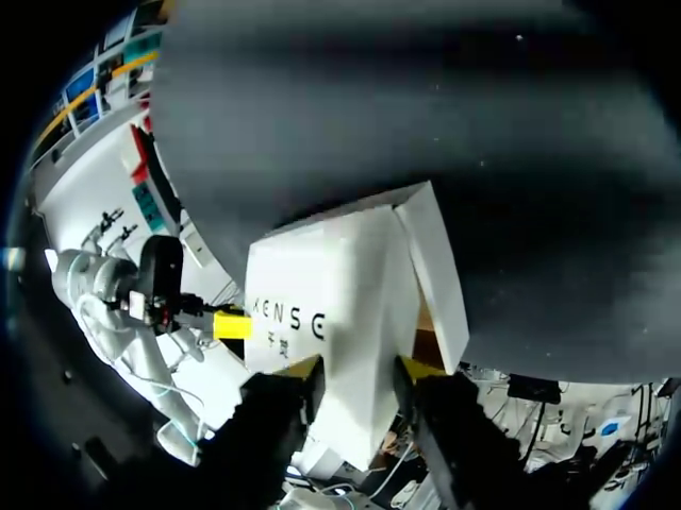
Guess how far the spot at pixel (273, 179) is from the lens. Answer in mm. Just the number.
194

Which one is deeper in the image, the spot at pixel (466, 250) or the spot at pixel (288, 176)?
spot at pixel (288, 176)

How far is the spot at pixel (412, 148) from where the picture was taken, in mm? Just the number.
108

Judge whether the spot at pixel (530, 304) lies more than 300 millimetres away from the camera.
no

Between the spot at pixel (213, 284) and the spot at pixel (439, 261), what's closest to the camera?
spot at pixel (439, 261)

